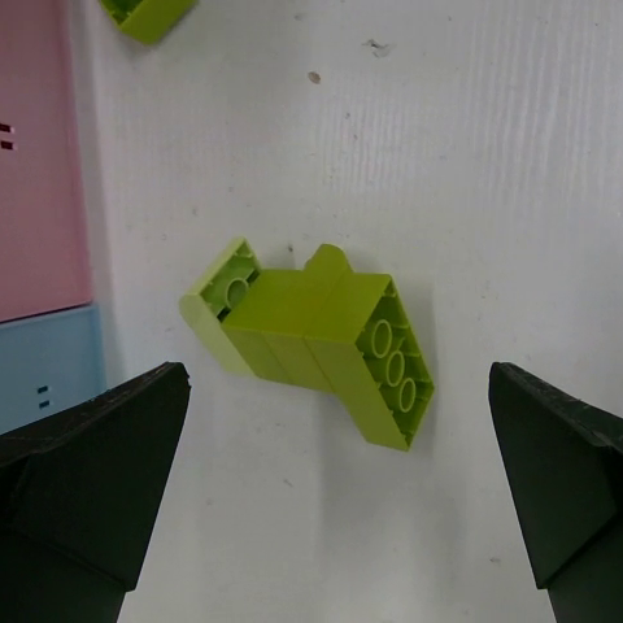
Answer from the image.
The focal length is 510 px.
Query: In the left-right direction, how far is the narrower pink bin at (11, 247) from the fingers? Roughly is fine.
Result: left: 0.13m
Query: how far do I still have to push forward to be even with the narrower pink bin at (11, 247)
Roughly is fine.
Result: ~0.07m
